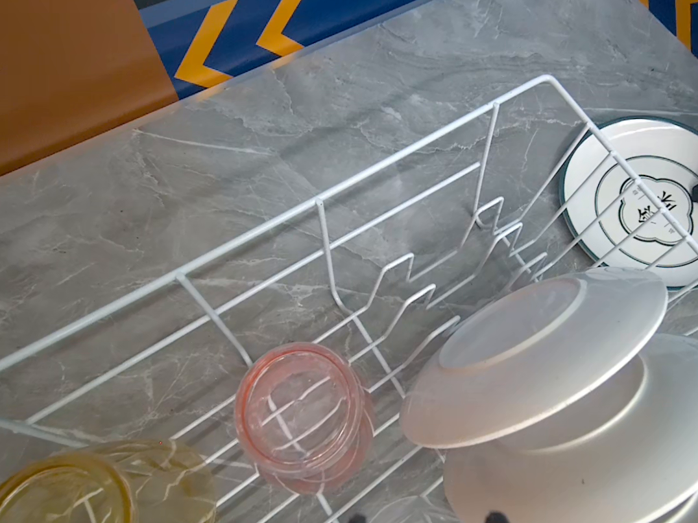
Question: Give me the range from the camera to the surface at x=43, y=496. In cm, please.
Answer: 21.3

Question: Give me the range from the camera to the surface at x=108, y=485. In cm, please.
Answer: 21.4

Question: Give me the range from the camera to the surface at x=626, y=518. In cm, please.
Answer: 16.2

